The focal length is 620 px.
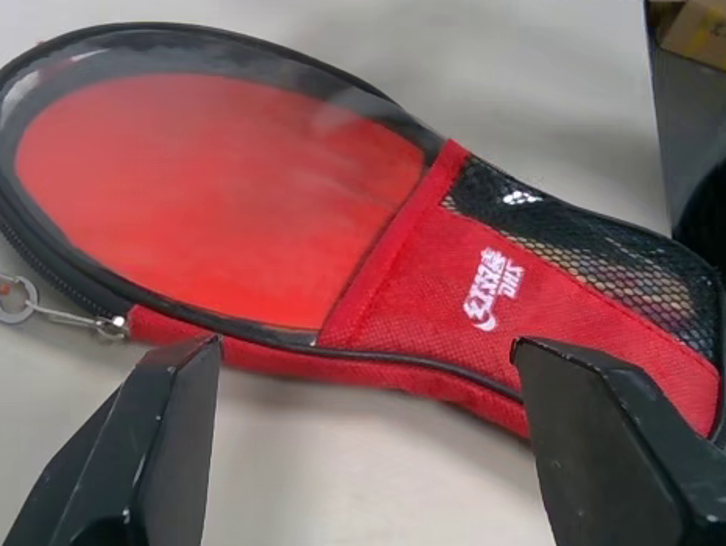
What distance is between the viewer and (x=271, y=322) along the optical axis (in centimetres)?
16.9

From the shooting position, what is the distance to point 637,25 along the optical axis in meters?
0.55

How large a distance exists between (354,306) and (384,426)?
0.126 ft

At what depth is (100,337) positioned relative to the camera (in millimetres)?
177

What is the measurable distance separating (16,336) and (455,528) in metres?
0.13

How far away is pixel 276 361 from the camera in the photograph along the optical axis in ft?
0.54

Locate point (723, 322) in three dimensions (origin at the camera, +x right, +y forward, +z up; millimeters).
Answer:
(119, 211, -16)

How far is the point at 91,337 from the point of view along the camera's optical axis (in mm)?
176

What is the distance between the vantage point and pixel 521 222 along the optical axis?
226 millimetres

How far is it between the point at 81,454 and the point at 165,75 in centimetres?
21.0

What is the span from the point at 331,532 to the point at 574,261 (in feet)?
0.40

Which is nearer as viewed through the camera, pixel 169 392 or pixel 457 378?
pixel 169 392

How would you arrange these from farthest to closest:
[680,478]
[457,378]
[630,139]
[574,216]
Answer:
[630,139] > [574,216] > [457,378] > [680,478]

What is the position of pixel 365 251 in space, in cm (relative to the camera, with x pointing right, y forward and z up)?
(0.1, 20.3, 0.7)

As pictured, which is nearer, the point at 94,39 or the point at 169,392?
the point at 169,392

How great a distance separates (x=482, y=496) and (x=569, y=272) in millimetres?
78

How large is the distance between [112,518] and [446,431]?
0.14 metres

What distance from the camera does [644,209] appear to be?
31.5 centimetres

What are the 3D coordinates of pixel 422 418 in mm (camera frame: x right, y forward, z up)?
(18, 191, -45)

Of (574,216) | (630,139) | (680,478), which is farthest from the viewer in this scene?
(630,139)

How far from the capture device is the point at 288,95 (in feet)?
0.86

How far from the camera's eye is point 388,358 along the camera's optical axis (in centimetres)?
16.9

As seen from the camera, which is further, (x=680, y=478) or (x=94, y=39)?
(x=94, y=39)
